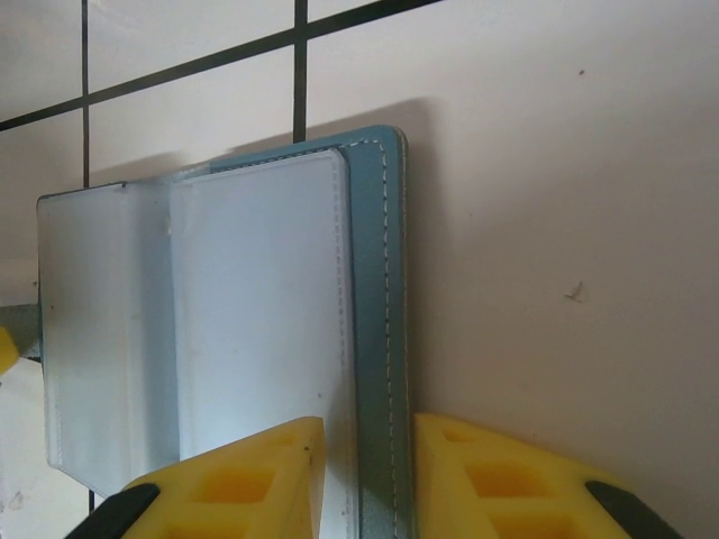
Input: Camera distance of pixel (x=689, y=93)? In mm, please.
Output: 67
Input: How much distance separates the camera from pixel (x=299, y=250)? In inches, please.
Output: 3.8
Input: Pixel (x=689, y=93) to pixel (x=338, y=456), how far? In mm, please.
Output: 89
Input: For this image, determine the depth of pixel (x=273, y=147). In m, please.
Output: 0.112
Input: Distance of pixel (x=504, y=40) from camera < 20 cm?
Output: yes
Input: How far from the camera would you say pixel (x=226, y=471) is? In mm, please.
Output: 71
